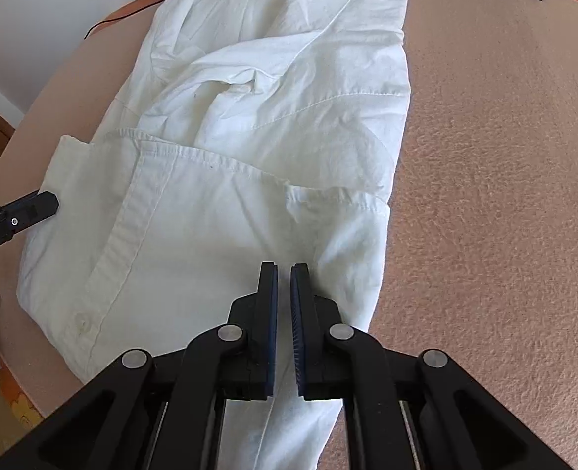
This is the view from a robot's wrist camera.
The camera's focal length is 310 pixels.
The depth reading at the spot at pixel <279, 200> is 137 millimeters.
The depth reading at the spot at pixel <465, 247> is 123 millimeters.
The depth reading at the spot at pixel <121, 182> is 166 millimeters.
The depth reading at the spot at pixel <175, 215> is 148 millimeters.
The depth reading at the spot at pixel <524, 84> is 146 millimeters.
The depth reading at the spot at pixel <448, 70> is 162 millimeters.
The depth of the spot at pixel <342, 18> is 172 millimeters.
